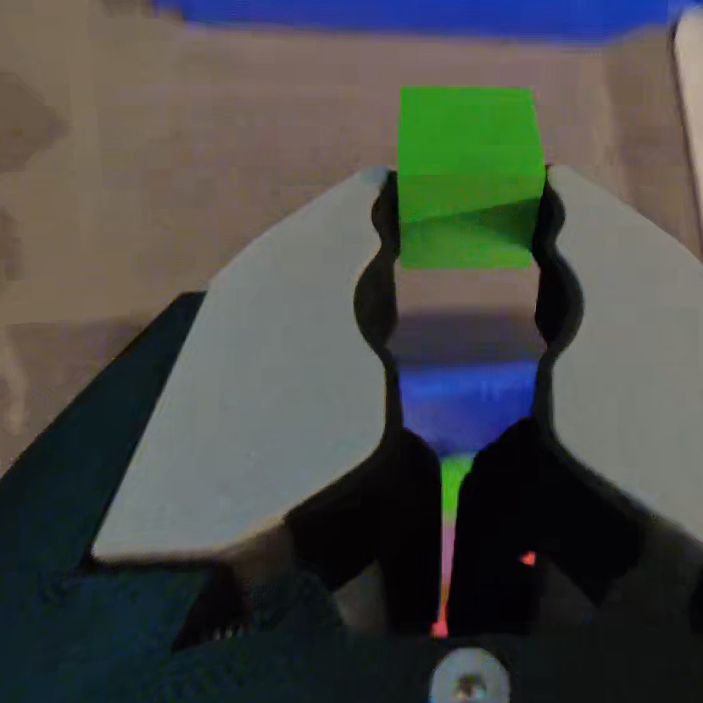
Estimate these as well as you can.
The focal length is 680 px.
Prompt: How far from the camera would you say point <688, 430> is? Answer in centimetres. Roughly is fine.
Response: About 7cm

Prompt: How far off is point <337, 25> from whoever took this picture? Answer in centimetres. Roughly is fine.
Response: About 33cm

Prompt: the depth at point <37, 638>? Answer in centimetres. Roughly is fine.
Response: About 7cm

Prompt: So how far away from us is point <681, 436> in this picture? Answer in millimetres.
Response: About 72mm

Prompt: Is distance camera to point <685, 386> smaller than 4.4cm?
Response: No

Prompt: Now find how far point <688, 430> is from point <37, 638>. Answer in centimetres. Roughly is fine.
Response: About 6cm

